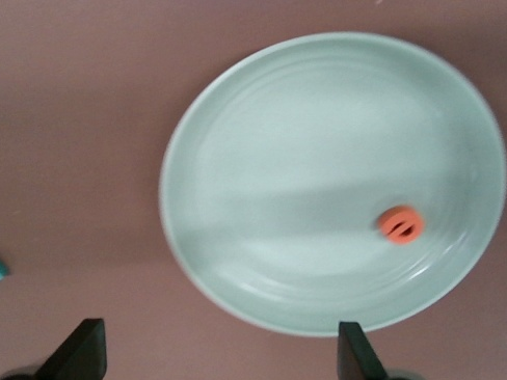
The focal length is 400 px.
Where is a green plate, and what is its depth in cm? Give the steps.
Location: (326, 131)
Edges: (160, 183), (506, 183)
Size in pixels = 506 - 160 = 346 px
Actual size ≈ 19.5 cm
Depth = focal length × actual size / size in pixels = 400 × 19.5 / 346 = 22.5 cm
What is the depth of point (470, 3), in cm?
20.7
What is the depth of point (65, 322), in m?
0.33
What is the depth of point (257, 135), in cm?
24.0
